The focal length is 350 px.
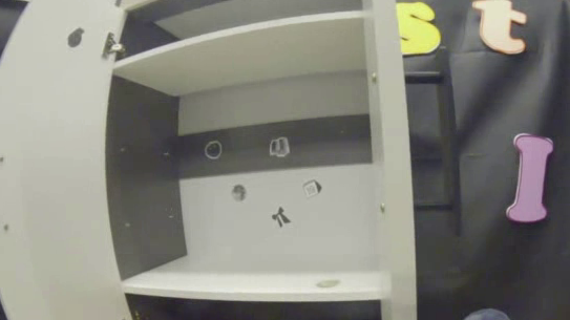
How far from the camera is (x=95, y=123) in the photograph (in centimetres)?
53.4

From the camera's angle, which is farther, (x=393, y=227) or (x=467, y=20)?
(x=467, y=20)

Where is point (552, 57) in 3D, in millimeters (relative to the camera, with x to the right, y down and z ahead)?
(806, -436, 786)

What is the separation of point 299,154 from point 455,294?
67.8cm

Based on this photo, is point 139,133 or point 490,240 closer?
point 139,133

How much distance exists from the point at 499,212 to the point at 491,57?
0.564 metres

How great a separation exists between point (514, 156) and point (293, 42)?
0.740 meters

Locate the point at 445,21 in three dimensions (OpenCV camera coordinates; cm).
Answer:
(48.7, -55.5, 95.0)

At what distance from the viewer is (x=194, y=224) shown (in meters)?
0.827

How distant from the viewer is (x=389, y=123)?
18.7cm

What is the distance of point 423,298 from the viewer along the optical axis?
2.925ft

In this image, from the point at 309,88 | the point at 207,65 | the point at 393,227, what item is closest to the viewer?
the point at 393,227

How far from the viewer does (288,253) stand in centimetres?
77.9

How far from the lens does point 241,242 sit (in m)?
0.807

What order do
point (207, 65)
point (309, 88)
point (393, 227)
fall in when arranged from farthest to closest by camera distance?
1. point (309, 88)
2. point (207, 65)
3. point (393, 227)

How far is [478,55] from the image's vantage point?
893 mm

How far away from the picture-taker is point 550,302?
72.4 cm

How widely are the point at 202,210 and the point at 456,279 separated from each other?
2.535ft

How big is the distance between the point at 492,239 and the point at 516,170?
9.94 inches

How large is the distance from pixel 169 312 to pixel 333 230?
0.447 metres

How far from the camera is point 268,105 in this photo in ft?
2.661

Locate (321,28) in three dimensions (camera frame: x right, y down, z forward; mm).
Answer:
(44, -235, 492)
